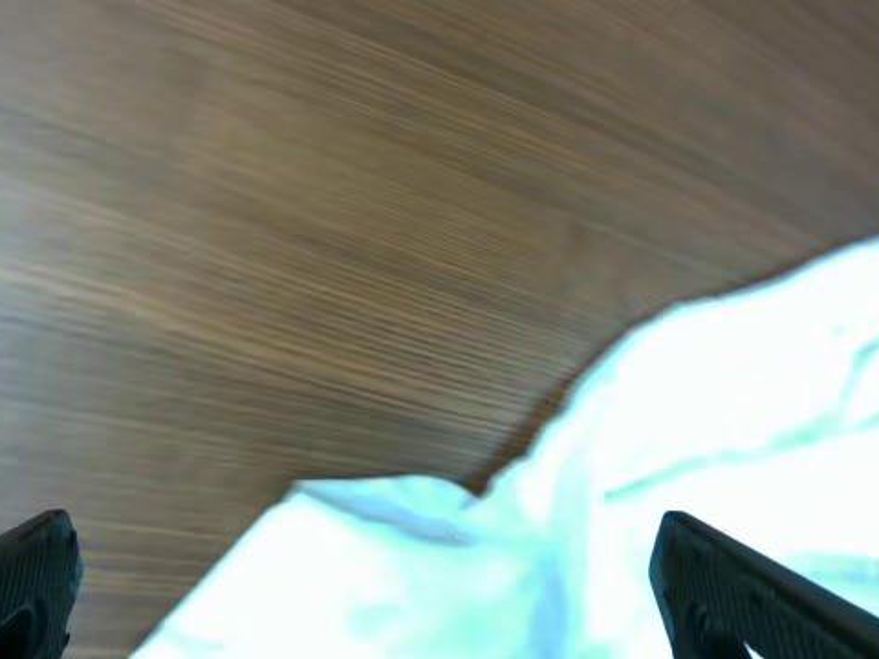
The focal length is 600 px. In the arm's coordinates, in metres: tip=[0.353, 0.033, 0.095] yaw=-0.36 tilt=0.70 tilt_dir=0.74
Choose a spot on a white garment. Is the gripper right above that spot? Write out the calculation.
White garment: at (759, 418)
Going straight down, the gripper lands at: (249, 479)
Error right in the image ≈ 0.245 m
Error up in the image ≈ 0.023 m
Image right, in the arm's axes = (cos(yaw), sin(yaw)) = (cos(-0.36), sin(-0.36)) = (0.936, -0.352)
Image up, in the arm's axes = (-sin(yaw), cos(yaw)) = (0.352, 0.936)
Move = error right × image right + error up × image up = 0.245 × (0.936, -0.352) + 0.023 × (0.352, 0.936) = (0.237, -0.065) m
Goal = tip + move = (0.353, 0.033) + (0.237, -0.065) = (0.590, -0.032) m
Distance to move = √(0.237² + (-0.065)²) = 0.246 m
Lined up (within 0.02 m)? 0.246 ≥ 0.02, so no
